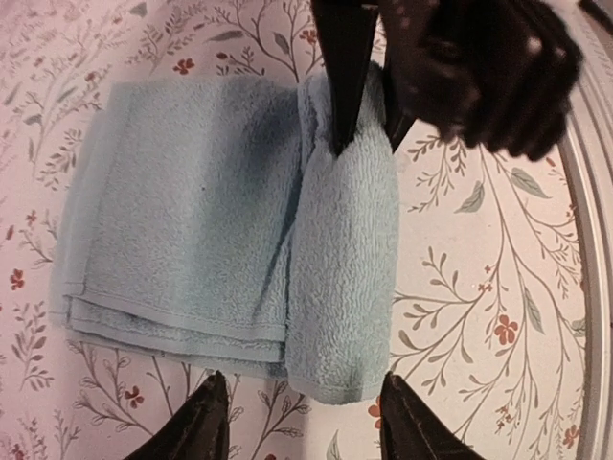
> how far left-right is the towel seen at (224, 244) relative to the hand
Reply in plain English.
The horizontal offset in the image from the tool tip to the towel seen at (224, 244) is 0.04 meters to the left.
> With 0.047 meters more along my pointing direction, would I still be short of the towel seen at (224, 244)?
yes
